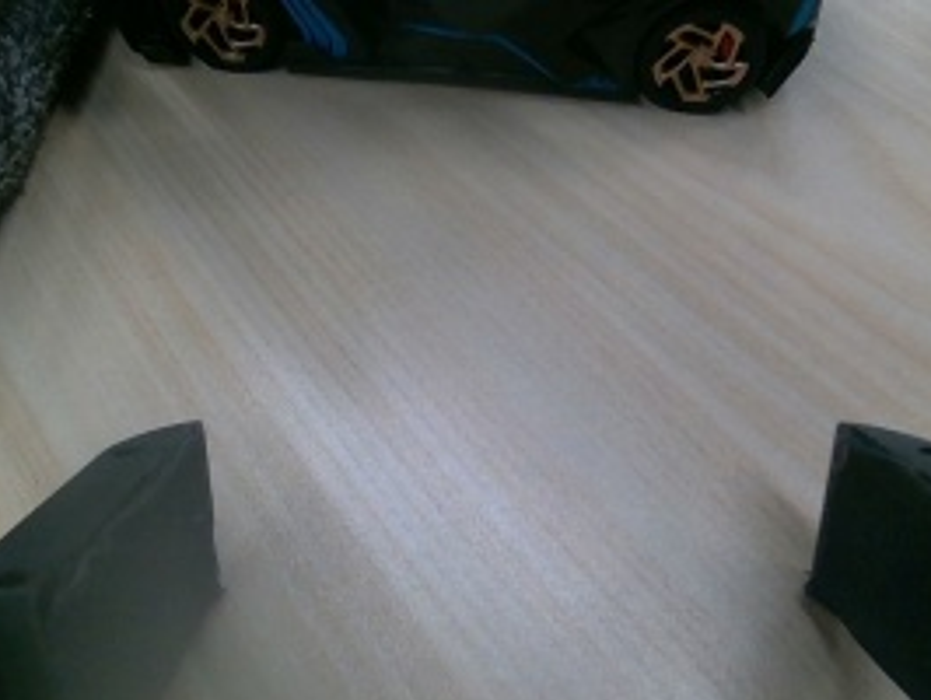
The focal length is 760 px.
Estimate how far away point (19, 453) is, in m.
0.112
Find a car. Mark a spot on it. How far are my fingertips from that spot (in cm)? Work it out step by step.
Where the fingertips would meet: pixel (510, 463), depth: about 11.2 cm
Car: pixel (680, 54), depth: about 13.7 cm
Forward = object depth - fingertip depth = 13.7 - 11.2 = 2.5 cm
Right of the fingertips: about 3.3 cm
Down from the fingertips: about -7.3 cm
Straight-line distance = sqrt(forward^2 + right^2 + down^2) = sqrt(2.5^2 + 3.3^2 + (-7.3)^2) = 8.4 cm
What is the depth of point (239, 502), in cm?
10.8
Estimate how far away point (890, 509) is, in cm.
7.2
